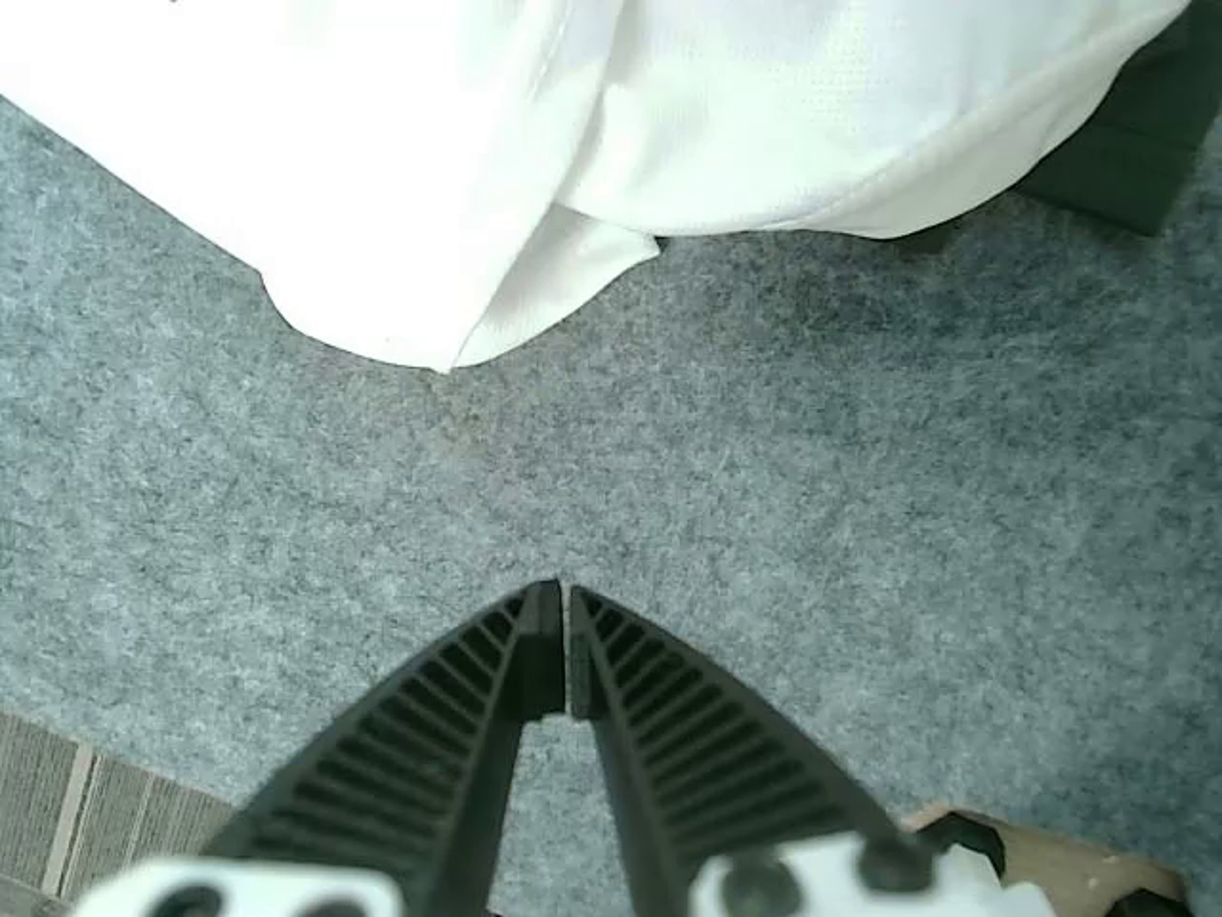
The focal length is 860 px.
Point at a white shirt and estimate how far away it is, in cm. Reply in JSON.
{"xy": [571, 153], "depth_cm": 14.3}
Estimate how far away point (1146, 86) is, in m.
0.174
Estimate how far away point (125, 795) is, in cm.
113.4
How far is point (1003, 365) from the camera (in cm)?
19.6
